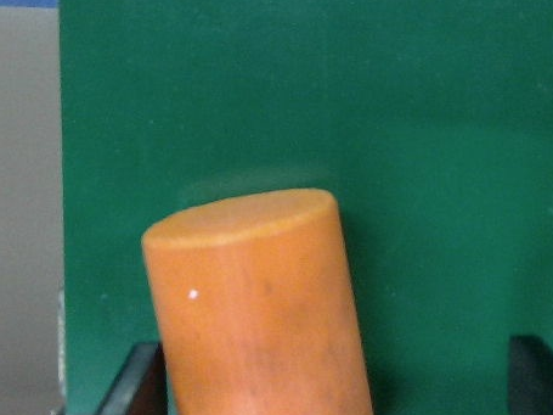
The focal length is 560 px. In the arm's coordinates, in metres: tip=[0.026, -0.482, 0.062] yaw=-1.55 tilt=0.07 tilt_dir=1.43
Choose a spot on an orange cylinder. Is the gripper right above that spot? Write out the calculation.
Orange cylinder: pixel (249, 281)
Where the gripper would land: (334, 356)
Error right in the image ~ -0.017 m
Error up in the image ~ 0.035 m
Image right, in the arm's axes = (cos(yaw), sin(yaw)) = (cos(-1.55), sin(-1.55)) = (0.021, -1.000)
Image up, in the arm's axes = (-sin(yaw), cos(yaw)) = (1.000, 0.021)
Move = error right * image right + error up * image up = -0.017 * (0.021, -1.000) + 0.035 * (1.000, 0.021) = (0.035, 0.018) m
New position = tip + move = (0.026, -0.482) + (0.035, 0.018) = (0.061, -0.464) m
Distance to move = sqrt(0.035**2 + 0.018**2) = 0.039 m
Lined up (within 0.02 m)? 0.039 >= 0.02, so no
